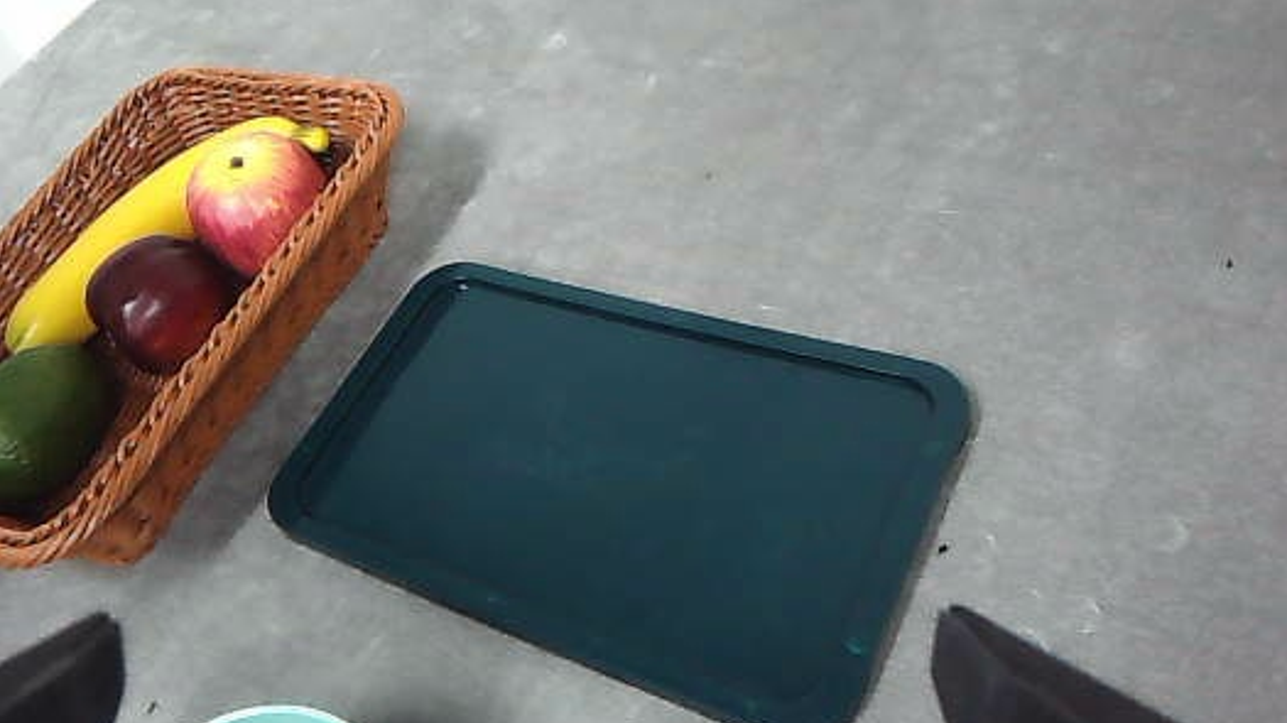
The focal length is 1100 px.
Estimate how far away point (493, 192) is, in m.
0.591
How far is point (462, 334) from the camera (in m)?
0.527
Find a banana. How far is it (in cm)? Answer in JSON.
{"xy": [96, 251], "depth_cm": 57.0}
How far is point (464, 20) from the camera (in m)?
0.706
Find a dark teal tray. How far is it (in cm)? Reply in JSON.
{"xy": [631, 493], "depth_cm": 44.4}
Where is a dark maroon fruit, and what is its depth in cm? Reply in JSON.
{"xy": [160, 297], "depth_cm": 51.6}
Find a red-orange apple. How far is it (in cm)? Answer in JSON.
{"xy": [258, 199], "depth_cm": 53.0}
